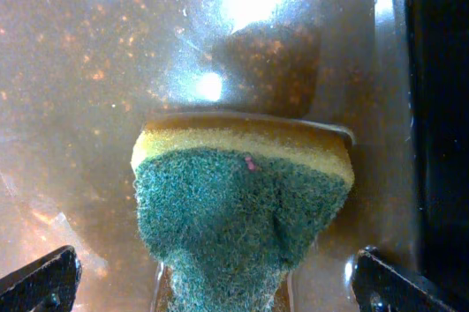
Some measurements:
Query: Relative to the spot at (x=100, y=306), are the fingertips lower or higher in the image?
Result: higher
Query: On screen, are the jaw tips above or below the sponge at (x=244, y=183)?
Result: below
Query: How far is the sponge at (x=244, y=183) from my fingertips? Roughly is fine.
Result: ~4 cm
